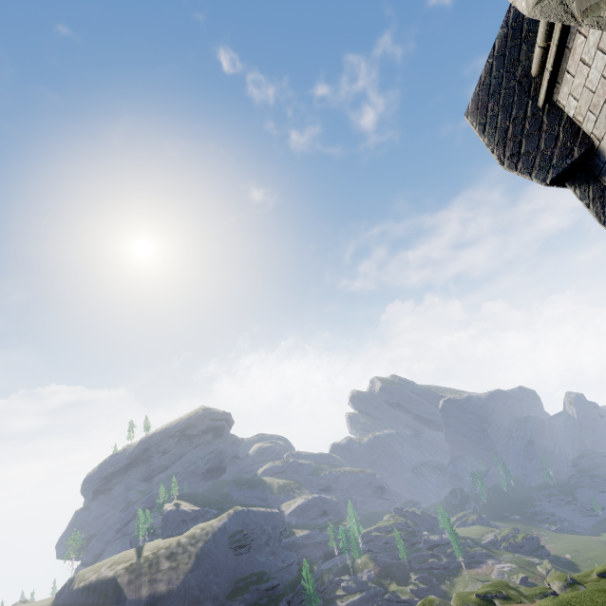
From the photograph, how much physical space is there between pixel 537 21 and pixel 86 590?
12395 centimetres

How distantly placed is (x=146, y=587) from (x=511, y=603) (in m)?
81.3

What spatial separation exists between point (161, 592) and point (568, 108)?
110m

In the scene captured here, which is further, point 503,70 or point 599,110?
point 503,70

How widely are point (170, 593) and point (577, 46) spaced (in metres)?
109

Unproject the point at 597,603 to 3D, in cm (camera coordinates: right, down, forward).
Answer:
(2297, 2338, 2365)

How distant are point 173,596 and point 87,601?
23.6 metres

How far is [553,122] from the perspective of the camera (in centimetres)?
351

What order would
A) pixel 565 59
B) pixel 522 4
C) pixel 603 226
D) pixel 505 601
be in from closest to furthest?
pixel 522 4 → pixel 565 59 → pixel 603 226 → pixel 505 601

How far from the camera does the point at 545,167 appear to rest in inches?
142

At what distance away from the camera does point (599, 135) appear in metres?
3.08

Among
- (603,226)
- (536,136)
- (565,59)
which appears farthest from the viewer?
(536,136)

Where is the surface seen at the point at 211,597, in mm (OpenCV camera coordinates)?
(-23449, 75582, 77994)

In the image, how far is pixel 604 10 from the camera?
2124 mm

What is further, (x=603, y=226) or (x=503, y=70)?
(x=503, y=70)

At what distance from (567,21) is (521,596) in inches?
2661

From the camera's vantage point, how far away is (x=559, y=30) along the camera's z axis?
287 cm

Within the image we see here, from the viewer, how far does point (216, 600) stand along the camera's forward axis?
77931 mm

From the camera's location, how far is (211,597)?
7799 cm

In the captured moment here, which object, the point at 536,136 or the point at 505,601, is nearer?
the point at 536,136

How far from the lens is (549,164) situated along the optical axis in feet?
11.7

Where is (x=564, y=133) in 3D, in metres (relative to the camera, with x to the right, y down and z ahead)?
(2.94, -1.91, 3.41)

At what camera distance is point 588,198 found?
11.3 ft
